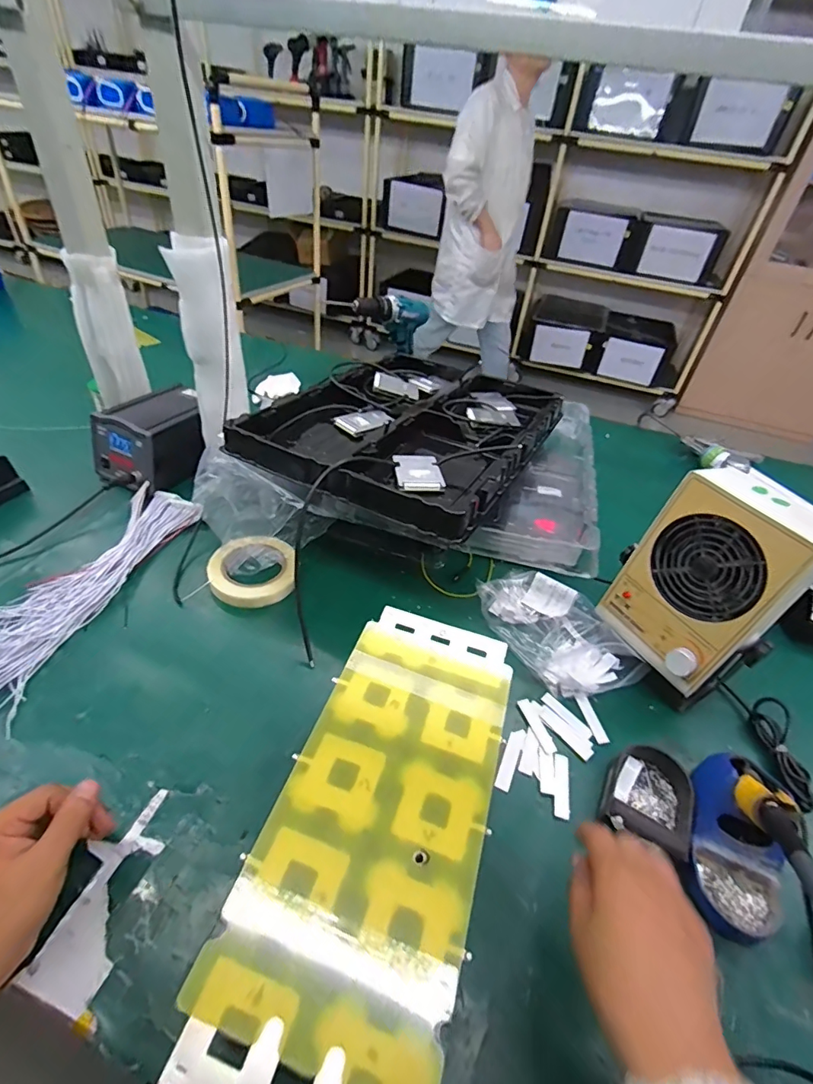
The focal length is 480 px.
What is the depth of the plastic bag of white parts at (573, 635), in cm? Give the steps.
Endpoints: (504, 577), (610, 691)
Real span: about 20.2 cm
Span in pixels = sqrt((610 - 504)^2 + (691 - 577)^2) = 156 px
Depth = focal length * real span / span in pixels = 480 * 20.2 / 156 = 62.2 cm
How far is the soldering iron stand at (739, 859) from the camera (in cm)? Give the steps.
Endpoints: (749, 760), (741, 944)
Real span: about 16.8 cm
Span in pixels = sqrt((749 - 741)^2 + (944 - 760)^2) = 184 px
Depth = focal length * real span / span in pixels = 480 * 16.8 / 184 = 43.8 cm
